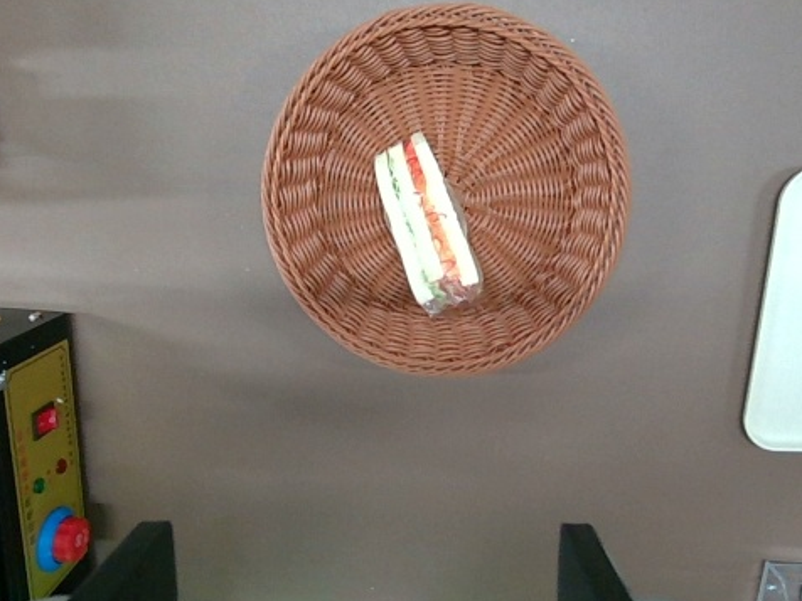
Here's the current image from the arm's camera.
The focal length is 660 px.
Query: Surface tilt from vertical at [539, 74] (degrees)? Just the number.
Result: 26
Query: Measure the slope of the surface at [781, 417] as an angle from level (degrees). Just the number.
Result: 0
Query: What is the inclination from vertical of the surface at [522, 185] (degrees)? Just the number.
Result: 86
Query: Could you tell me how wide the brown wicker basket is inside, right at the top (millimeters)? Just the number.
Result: 275
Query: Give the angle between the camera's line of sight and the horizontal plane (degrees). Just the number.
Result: 76
